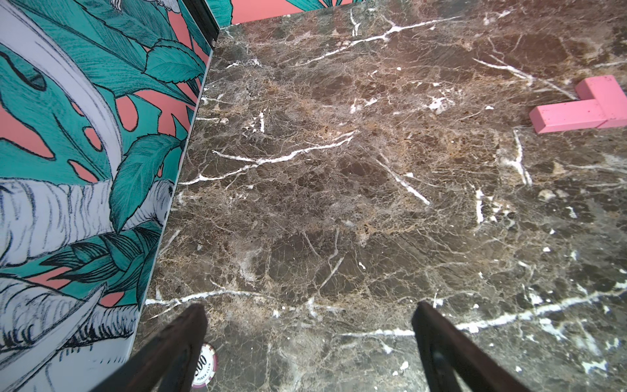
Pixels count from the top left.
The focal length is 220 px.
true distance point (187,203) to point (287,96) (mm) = 228
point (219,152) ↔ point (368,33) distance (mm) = 324
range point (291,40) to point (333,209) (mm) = 330
